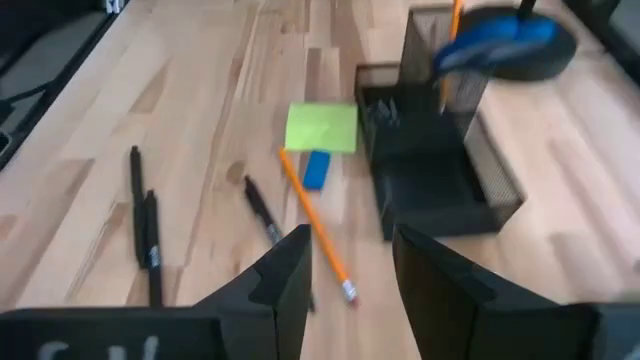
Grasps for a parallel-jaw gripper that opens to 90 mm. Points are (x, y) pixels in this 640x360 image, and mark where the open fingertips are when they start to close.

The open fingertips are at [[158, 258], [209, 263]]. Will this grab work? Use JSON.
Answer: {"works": false, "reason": "finger_hits_object"}

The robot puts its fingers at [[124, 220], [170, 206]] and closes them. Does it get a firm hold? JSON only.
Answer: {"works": true}

